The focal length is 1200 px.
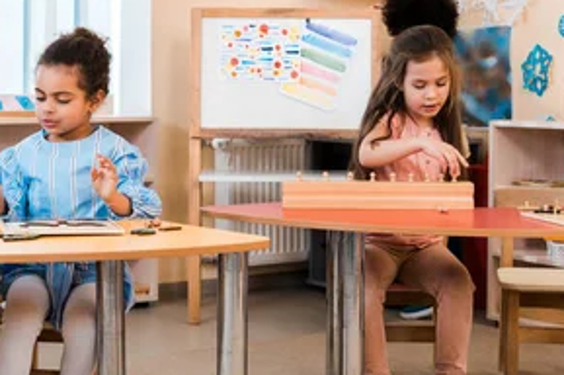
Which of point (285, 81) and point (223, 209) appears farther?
point (285, 81)

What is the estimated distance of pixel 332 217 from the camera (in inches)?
111

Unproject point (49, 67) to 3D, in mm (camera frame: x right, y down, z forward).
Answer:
(-562, -290, 2863)

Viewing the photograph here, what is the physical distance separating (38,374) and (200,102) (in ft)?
6.83

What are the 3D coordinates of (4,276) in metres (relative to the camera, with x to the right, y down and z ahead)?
(-0.68, 0.22, 2.90)

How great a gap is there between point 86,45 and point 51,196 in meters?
0.38

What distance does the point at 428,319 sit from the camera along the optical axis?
4.72 metres

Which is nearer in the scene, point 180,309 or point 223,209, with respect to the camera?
point 223,209

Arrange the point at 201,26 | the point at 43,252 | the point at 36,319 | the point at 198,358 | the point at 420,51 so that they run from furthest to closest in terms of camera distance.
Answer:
the point at 201,26
the point at 198,358
the point at 420,51
the point at 36,319
the point at 43,252

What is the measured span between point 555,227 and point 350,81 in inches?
84.9

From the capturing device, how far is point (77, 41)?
114 inches

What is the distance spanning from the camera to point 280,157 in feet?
17.9

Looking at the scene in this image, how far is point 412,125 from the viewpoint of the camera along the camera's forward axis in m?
3.37

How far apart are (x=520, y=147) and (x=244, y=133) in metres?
1.07

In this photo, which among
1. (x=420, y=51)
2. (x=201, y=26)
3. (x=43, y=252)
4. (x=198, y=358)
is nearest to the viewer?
(x=43, y=252)

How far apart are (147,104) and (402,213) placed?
2.40m

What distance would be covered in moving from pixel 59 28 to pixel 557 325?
2.36m

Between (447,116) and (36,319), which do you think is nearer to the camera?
(36,319)

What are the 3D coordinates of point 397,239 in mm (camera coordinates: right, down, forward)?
(315, 141, 3316)

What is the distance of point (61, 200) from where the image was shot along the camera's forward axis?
2908mm

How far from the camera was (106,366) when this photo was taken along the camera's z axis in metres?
2.67

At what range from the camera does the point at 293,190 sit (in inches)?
120

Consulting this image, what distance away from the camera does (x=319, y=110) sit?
15.8 ft
